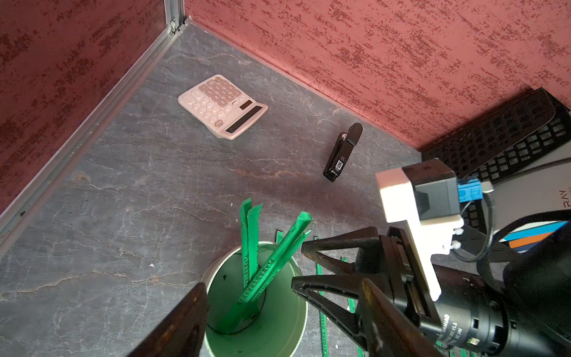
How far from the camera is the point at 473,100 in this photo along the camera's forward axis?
1.698 feet

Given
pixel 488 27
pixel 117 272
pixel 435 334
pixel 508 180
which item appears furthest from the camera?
pixel 508 180

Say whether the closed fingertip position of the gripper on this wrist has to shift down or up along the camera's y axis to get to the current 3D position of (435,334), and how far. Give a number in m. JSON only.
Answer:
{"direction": "down", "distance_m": 0.047}

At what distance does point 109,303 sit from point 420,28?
27.66 inches

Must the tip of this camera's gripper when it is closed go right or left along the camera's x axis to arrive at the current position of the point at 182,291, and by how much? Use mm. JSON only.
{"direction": "left", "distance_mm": 149}

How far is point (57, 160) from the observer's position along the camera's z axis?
0.324 m

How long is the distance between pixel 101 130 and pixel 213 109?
0.185m

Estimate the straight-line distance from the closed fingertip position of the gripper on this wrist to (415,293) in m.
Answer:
0.122

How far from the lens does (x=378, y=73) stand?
0.520m

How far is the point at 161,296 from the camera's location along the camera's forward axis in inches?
11.22

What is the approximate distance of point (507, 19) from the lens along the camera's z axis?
1.242 ft

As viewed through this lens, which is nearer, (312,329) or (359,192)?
(312,329)

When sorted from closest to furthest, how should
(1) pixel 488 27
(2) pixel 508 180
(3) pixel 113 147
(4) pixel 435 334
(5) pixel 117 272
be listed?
1. (4) pixel 435 334
2. (5) pixel 117 272
3. (3) pixel 113 147
4. (1) pixel 488 27
5. (2) pixel 508 180

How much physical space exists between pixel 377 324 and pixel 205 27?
65.9 cm

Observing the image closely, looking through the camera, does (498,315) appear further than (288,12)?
No

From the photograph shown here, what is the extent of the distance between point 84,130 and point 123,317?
0.300 m

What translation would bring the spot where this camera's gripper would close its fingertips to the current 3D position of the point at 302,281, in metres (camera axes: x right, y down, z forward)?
(0.017, 0.036, 0.083)

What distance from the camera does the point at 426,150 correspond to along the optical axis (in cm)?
66.6

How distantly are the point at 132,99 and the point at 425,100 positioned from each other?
69.4 centimetres

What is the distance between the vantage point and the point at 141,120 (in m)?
0.361

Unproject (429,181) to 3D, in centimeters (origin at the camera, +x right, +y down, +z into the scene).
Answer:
(9.4, 0.2, 12.9)

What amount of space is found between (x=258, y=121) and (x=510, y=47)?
54.2cm

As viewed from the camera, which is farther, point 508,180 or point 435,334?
point 508,180

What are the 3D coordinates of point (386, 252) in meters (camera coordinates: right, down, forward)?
(0.094, 0.065, 0.183)

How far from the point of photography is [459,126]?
586mm

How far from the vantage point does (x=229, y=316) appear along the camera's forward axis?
0.276 m

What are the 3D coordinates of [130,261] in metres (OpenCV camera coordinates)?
(-0.218, 0.112, 0.286)
